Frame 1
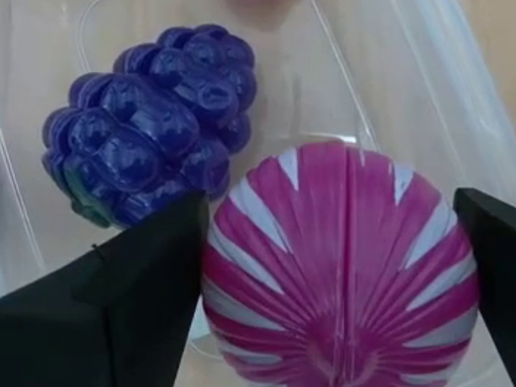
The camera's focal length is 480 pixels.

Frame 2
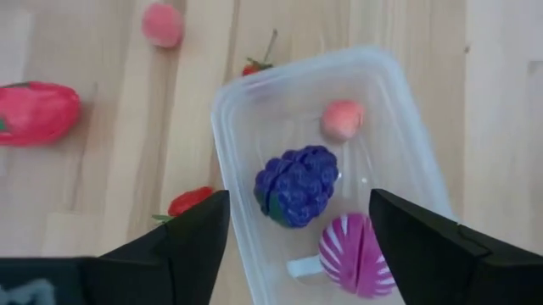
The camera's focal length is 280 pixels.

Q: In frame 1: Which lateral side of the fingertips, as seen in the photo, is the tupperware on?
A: Left
